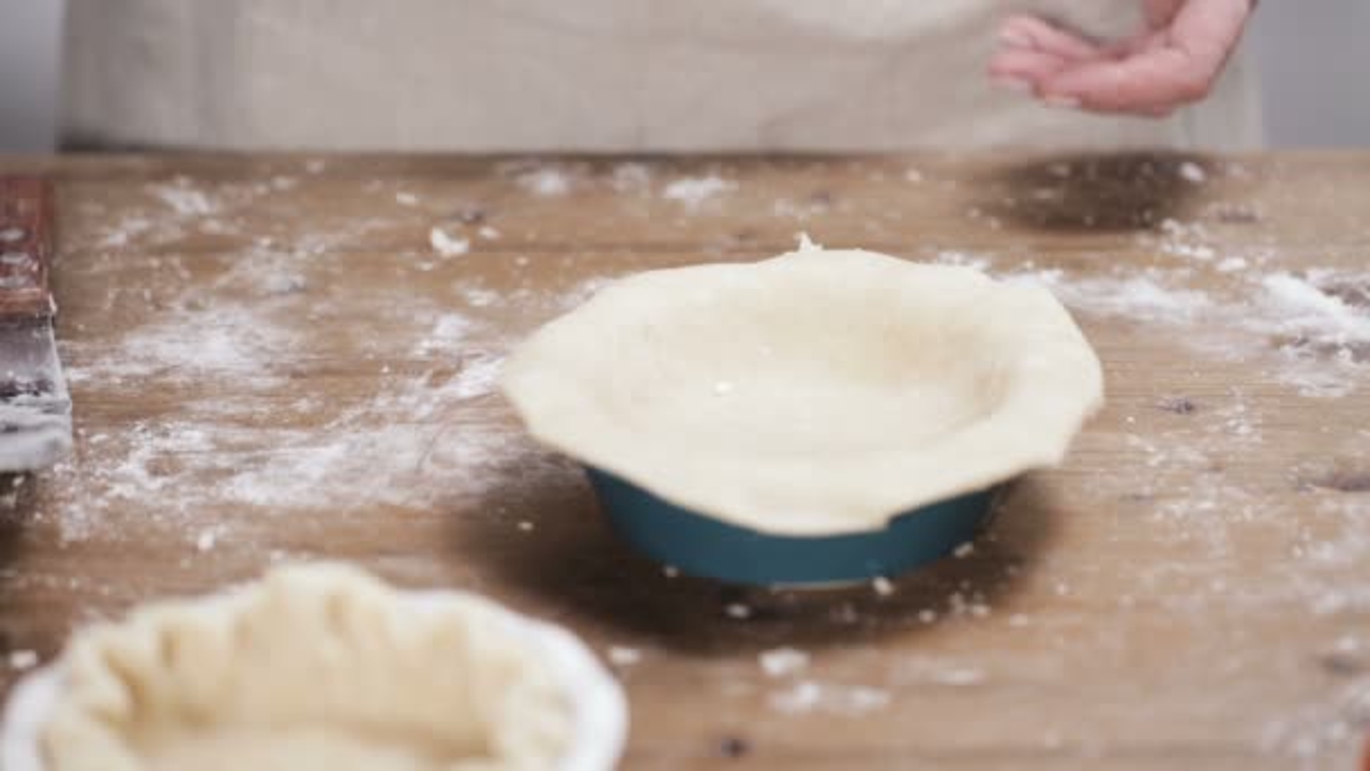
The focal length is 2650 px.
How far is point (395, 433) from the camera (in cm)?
124.2
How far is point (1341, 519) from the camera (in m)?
1.159
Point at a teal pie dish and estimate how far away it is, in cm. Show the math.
Pixel: (807, 411)
Endpoints: (519, 415), (1100, 397)
Apparent span = √((1100 - 519)² + (415 - 397)²) = 581 px
Real span ≈ 25.0 cm
Depth = focal length · real span / apparent span = 2650 · 25.0 / 581 = 114.0 cm
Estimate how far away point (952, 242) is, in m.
1.470
